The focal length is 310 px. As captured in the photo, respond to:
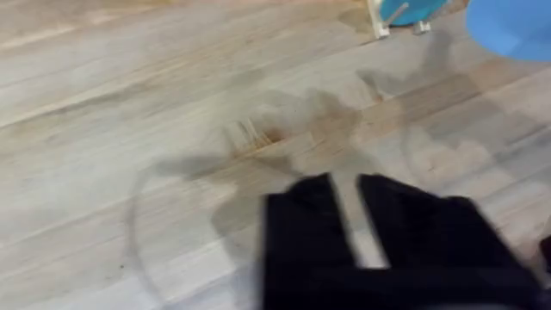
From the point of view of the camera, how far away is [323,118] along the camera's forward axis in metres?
0.448

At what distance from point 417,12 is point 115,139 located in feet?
1.481

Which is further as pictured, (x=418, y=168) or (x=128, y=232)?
(x=418, y=168)

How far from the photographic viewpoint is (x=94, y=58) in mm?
407

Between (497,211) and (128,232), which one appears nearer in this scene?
(128,232)

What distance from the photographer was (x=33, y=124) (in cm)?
38.9

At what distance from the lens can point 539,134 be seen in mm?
501

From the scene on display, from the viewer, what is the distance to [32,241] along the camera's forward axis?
0.379m

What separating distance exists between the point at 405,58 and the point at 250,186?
0.303 meters

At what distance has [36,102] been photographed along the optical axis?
15.42 inches

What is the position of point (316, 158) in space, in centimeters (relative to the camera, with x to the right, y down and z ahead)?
(6.1, 0.1, 44.1)

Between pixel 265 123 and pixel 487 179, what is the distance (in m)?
0.351

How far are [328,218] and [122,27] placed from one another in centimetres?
40.2

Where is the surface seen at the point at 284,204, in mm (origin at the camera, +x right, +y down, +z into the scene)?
(6, 24, 163)

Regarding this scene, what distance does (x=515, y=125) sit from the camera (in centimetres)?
49.6

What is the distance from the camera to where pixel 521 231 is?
0.481 meters

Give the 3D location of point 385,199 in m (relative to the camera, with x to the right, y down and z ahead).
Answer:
(0.061, 0.022, 0.170)

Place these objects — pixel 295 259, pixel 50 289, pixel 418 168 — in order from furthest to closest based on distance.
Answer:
pixel 418 168 → pixel 50 289 → pixel 295 259

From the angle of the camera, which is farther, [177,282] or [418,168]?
[418,168]

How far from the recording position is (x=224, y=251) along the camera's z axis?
1.350ft

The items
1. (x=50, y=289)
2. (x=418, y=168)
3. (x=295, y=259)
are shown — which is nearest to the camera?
(x=295, y=259)

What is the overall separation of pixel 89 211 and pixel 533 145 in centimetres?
65.7

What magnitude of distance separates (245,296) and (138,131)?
25.7cm
